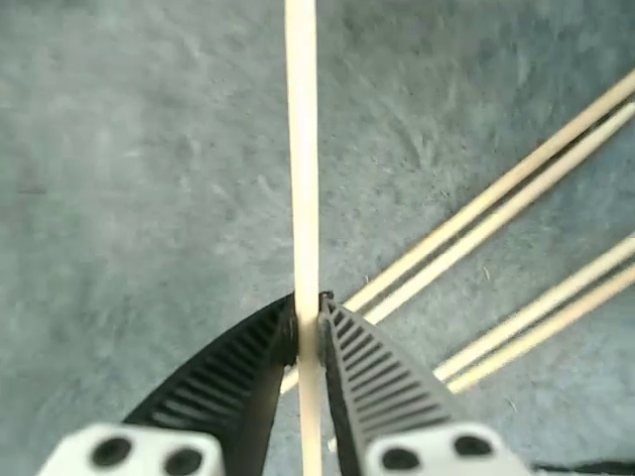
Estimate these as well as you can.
Q: Work out how far the spot at pixel [578, 25] is from the camera's viewpoint. Round it. Answer in a sentence.
A: It's 15 cm away.
Q: The spot at pixel [209, 153] is how far from the camera? Round it. Tell me briefly.
A: 19 cm or so.
Q: what depth is the spot at pixel [226, 259] at
Round it. Tell me briefly.
A: Somewhere near 20 cm.
Q: The spot at pixel [595, 135] is how far from the spot at pixel [428, 217]? Round it. Tell me briefly.
A: Just about 7 cm.
Q: Which has the larger depth value, the spot at pixel [595, 135] or the spot at pixel [224, 245]? Answer in a sentence.
A: The spot at pixel [224, 245] lies farther out.
Q: What's the depth of the spot at pixel [428, 217] in this frame? Round it. Tell me briefly.
A: Somewhere near 19 cm.
Q: Tell me how far it is between the spot at pixel [209, 153] and the spot at pixel [5, 88]. Round it. Tell me briefly.
A: Roughly 9 cm in a straight line.
Q: What distance separates the spot at pixel [5, 88] from the camera? Round it. Tell me briefly.
A: Roughly 19 cm.
